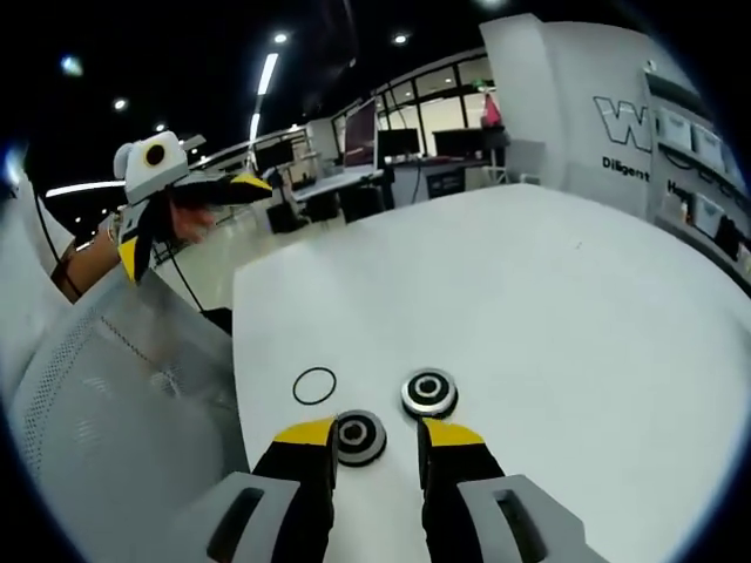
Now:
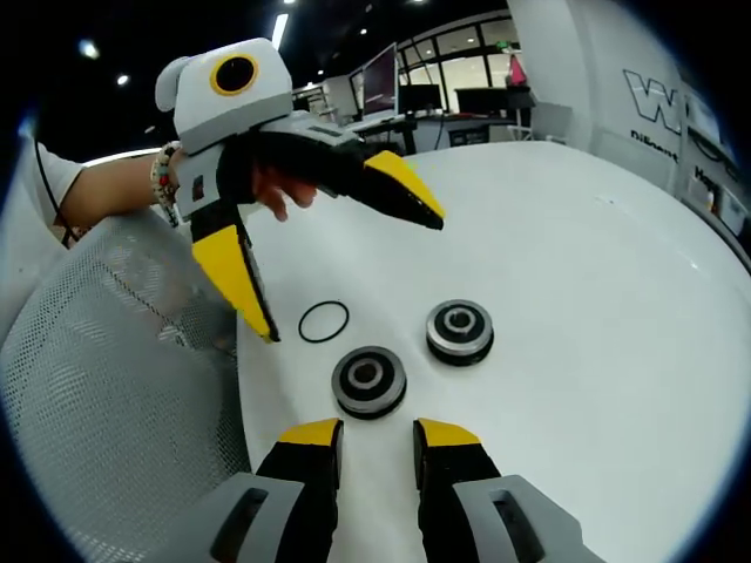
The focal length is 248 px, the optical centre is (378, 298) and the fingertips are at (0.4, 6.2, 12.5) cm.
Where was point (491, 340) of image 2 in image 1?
[455, 399]
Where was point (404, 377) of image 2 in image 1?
[384, 432]
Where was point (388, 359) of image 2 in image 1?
[371, 420]
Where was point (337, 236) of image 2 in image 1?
[321, 301]
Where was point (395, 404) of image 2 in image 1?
[379, 453]
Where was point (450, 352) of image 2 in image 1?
[421, 413]
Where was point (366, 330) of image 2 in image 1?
[352, 392]
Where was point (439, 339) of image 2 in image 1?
[411, 403]
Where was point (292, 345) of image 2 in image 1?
[289, 406]
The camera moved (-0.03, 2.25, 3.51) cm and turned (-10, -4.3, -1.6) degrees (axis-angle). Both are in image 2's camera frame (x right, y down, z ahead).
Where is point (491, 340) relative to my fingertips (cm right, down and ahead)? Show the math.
Match in image 1: (455, 399)
Lens distortion: small
Corrected for the turn = (455, 399) rotated by (10, 4.3, 1.6) degrees = (469, 356)
Shift in x = 469 − 491 = -22 px
Pixels from centre = 469 − 378 = 91 px
Depth = (focal length × move right − pixels from centre × move ahead) ÷ shift = (248 × (-0.03) − 91 × 3.51) ÷ (-22) = (-7.44 − 319.41) ÷ (-22) = -326.85 ÷ (-22) = 14.9 cm
Right of the camera ≈ 7.3 cm
Down from the camera ≈ 2.8 cm
Offset = (right, down, depth) − fingertips = (7.3, 2.8, 14.9) − (0.4, 6.2, 12.5) = (6.9, -3.4, 2.4) cm
Between the fingers? no
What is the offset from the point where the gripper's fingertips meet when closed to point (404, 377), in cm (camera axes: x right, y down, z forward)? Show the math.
Match in image 1: (384, 432)
Lens distortion: small
Corrected for the turn = (384, 432) rotated by (10, 4.3, 1.6) degrees = (399, 381)
Shift in x = 399 − 404 = -5 px, too small to triangulate
Depth by eye ≈ 13.1 cm
Right of the camera = (x − centre x) × depth ÷ focal length = (404 − 378) × 13.1 ÷ 248 = 1.4 cm
Down from the camera = (y − centre y) × depth ÷ focal length = (377 − 298) × 13.1 ÷ 248 = 4.2 cm
Offset = (right, down, depth) − fingertips = (1.4, 4.2, 13.1) − (0.4, 6.2, 12.5) = (1.0, -2.0, 0.6) cm
Between the fingers? no
